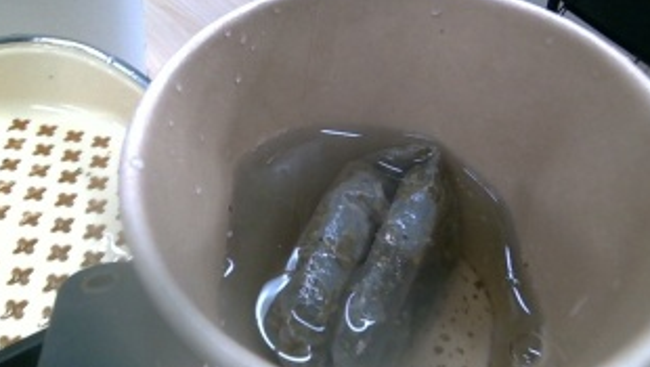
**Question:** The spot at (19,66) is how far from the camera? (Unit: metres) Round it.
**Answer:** Estimated at 0.18 m.

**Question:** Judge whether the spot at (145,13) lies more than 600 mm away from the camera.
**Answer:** no

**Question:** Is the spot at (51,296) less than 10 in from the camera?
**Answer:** yes

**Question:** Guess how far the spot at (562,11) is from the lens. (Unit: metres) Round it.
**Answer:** It's 0.82 m away.

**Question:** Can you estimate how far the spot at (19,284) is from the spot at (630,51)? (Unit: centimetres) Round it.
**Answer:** About 88 cm, straight-line.

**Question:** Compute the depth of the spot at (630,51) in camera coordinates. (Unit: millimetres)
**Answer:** It's 733 mm away.

